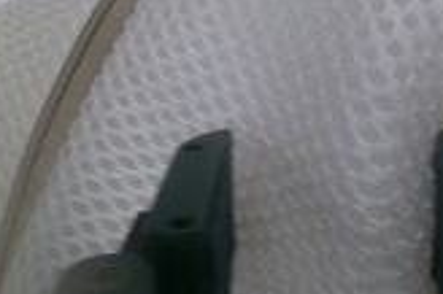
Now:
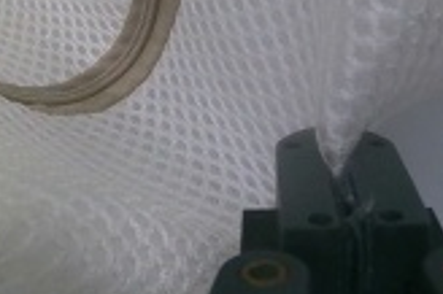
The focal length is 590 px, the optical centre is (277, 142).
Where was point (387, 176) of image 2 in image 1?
on the gripper
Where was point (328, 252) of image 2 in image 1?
on the gripper
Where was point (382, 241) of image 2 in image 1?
on the gripper
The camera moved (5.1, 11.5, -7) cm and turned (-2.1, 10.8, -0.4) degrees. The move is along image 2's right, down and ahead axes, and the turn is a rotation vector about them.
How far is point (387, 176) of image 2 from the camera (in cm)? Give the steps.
Same point in image 1: it moves with the camera, so can't triangulate
Depth ~ 8.8 cm
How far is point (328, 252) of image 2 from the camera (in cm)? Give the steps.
Same point in image 1: it moves with the camera, so can't triangulate
Depth ~ 7.7 cm
